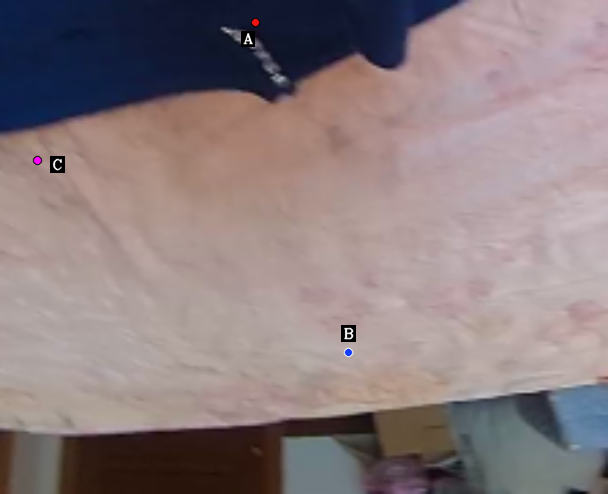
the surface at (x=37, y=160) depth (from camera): 336 mm
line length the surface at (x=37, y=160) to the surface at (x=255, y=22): 155 mm
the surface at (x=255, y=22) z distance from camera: 246 mm
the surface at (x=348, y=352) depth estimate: 526 mm
